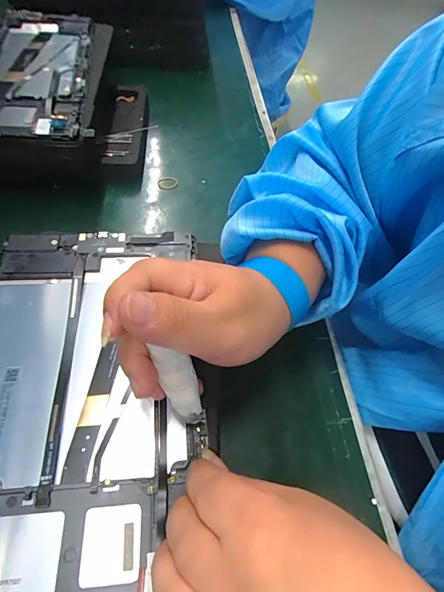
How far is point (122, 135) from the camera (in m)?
0.386
